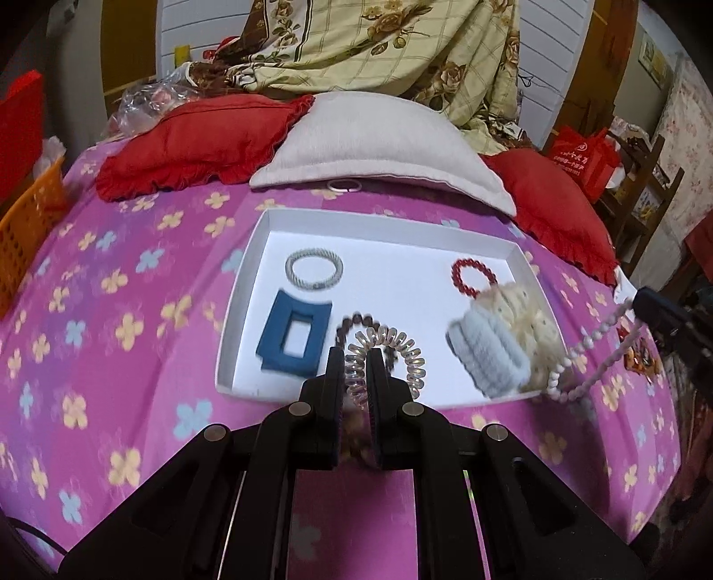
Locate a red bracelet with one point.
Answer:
(473, 277)

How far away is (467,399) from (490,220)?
1.023 ft

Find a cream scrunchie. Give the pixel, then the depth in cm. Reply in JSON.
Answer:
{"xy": [530, 321], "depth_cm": 25.2}

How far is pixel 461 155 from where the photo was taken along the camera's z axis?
1.207ft

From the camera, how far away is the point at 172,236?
284 millimetres

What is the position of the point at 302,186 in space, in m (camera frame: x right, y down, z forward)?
(-0.073, -0.155, 0.378)

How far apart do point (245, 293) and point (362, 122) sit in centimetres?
30.2

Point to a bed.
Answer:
(112,312)

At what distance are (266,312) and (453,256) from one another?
9.21 inches

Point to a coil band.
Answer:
(392, 353)

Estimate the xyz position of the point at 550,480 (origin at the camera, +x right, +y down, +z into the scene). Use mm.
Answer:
(47, 45, 41)

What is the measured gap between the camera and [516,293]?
0.836ft

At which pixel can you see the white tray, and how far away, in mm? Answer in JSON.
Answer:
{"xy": [250, 286], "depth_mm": 249}

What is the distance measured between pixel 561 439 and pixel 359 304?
0.27 m

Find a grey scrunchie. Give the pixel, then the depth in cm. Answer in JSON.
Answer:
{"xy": [490, 353], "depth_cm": 20.3}

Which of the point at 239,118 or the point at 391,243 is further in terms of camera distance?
the point at 239,118

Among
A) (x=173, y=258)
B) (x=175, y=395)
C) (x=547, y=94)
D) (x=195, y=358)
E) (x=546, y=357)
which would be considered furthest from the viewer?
(x=547, y=94)

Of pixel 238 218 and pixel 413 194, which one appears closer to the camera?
pixel 238 218

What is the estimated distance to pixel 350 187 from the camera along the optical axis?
39.1 cm

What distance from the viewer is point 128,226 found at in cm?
28.4

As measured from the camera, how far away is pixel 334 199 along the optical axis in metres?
0.37

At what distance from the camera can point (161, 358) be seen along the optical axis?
0.19m

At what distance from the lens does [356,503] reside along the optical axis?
0.16m
